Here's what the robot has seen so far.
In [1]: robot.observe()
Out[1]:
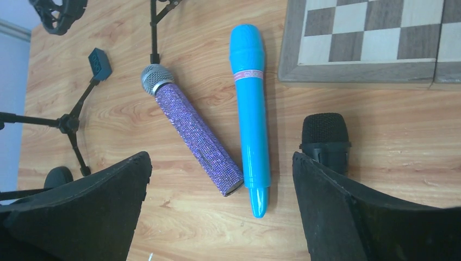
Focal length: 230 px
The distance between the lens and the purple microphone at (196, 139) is 310 millimeters.
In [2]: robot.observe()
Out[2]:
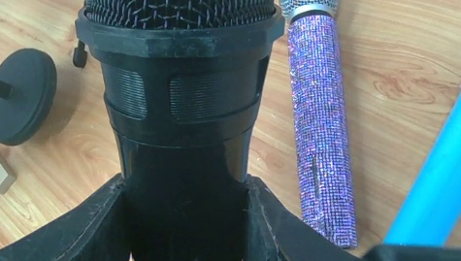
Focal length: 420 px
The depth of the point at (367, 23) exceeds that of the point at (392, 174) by 52 millimeters.
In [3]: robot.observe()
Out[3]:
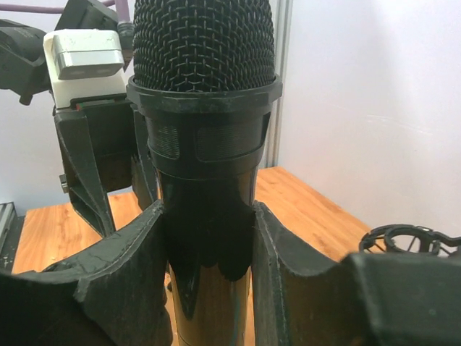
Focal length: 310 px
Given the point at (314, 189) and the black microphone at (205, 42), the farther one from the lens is the point at (314, 189).
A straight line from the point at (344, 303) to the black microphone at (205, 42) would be 75 millimeters long.
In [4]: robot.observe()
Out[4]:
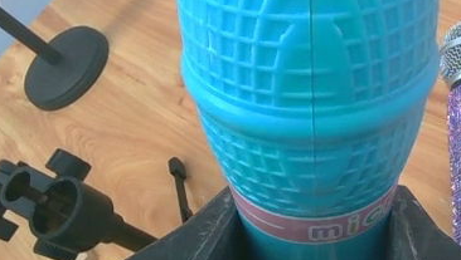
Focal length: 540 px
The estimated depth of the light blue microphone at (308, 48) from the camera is 74 millimeters.
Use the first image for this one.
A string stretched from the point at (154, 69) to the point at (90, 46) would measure 300 millimeters.
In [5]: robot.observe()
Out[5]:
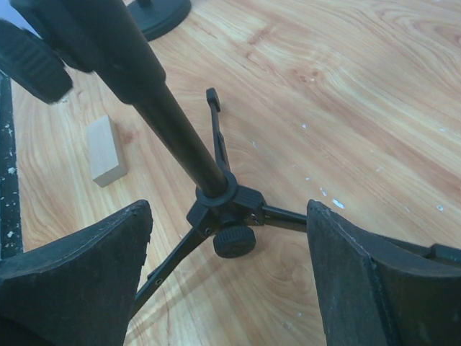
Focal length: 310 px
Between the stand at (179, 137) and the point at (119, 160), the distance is 155 millimeters.
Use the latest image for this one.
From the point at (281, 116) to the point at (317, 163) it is 55 millimeters.
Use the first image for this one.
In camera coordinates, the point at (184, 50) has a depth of 390 millimeters.
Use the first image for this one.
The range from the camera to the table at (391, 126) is 233 millimeters.
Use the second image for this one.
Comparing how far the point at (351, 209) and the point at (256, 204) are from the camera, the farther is the point at (351, 209).
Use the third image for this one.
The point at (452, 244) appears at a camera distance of 339 millimeters.
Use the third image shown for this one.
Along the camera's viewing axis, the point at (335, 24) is 695 millimeters out.
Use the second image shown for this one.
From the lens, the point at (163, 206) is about 113 millimeters away.
